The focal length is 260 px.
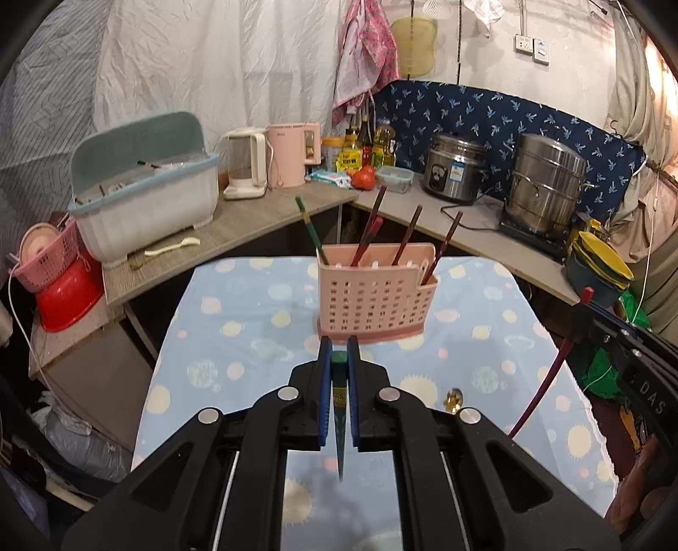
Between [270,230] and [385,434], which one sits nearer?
[385,434]

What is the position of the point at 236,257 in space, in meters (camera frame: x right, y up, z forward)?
(-0.237, 0.041, 0.569)

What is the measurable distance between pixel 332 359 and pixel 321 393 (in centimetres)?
2.6

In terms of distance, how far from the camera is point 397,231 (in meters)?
0.913

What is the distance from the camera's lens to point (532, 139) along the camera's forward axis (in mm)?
569

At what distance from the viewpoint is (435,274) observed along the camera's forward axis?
565 mm

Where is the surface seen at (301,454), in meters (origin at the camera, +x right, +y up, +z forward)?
(-0.047, -0.224, 0.269)

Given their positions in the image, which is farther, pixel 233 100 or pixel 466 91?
pixel 466 91

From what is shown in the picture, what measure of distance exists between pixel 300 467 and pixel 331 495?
0.053 metres

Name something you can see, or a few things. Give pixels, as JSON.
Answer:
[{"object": "green chopstick", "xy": [339, 406]}]

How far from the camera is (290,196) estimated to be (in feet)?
2.663

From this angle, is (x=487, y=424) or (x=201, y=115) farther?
(x=201, y=115)

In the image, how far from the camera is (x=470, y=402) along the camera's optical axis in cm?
32.4

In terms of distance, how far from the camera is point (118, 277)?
16.70 inches

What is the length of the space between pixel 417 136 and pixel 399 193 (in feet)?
1.599

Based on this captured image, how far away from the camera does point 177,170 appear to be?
46.1 cm

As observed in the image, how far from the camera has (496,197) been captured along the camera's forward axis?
108.5 cm

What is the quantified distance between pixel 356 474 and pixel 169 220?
2.047ft
